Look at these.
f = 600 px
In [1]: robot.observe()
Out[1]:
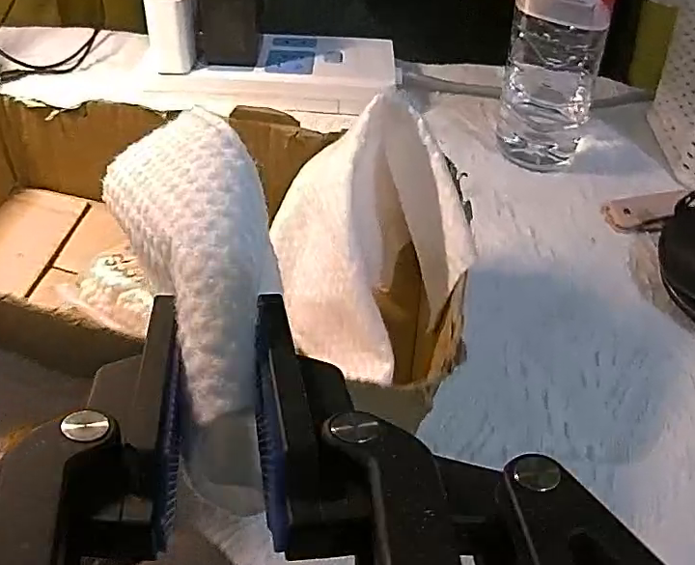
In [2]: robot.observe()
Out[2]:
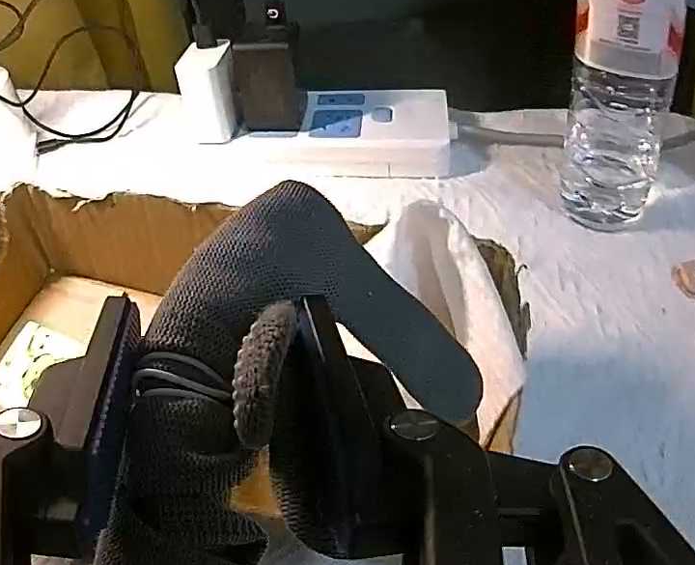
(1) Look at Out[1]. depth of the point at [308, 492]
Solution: About 7.8 centimeters.
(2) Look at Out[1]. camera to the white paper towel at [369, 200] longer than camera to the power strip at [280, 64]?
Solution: No.
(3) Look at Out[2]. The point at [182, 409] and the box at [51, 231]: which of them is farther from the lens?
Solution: The box at [51, 231].
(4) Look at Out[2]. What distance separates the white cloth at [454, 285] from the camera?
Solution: About 21.9 centimeters.
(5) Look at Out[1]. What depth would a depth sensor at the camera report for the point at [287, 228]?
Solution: About 24.8 centimeters.
